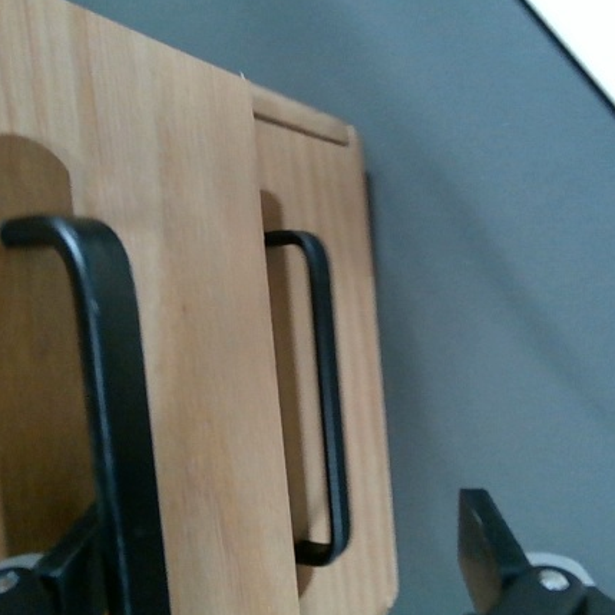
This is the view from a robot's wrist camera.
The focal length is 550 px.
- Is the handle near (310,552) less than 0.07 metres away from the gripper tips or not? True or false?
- False
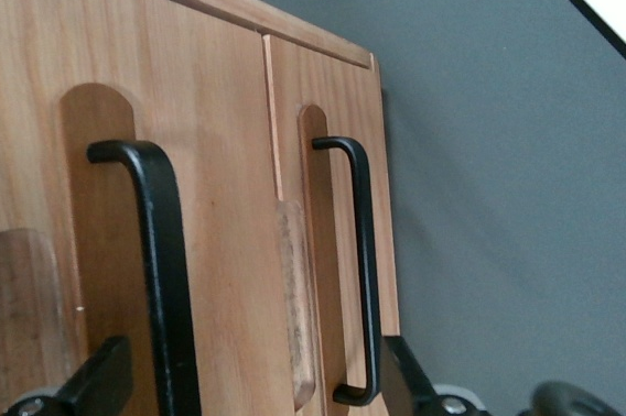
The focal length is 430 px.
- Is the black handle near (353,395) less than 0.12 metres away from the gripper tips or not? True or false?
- False
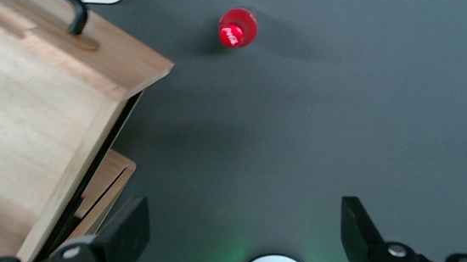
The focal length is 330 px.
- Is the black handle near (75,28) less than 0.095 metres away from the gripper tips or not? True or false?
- False
